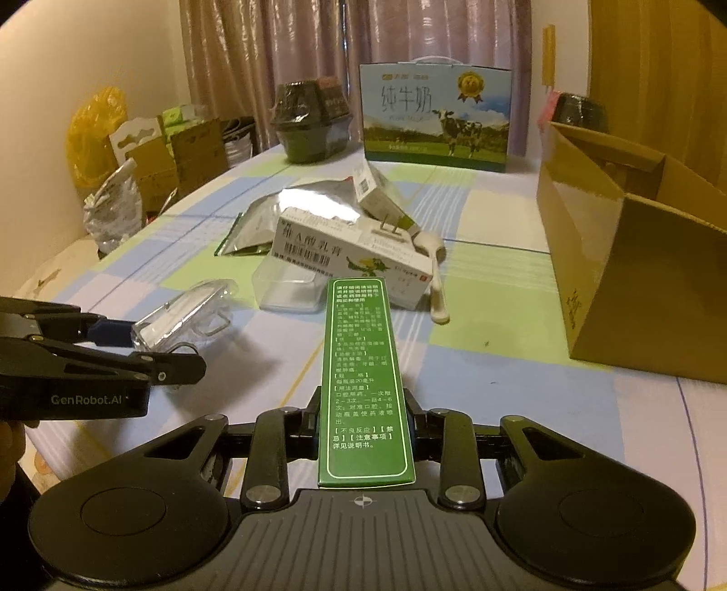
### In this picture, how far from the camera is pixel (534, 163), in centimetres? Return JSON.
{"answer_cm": 58.0}

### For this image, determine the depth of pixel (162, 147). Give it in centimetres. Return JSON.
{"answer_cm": 93.3}

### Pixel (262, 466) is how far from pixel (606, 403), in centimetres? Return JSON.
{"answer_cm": 22.8}

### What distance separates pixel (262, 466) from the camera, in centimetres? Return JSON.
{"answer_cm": 6.8}

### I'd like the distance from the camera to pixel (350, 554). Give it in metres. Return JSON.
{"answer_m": 0.044}

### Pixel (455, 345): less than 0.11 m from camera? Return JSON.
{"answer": false}

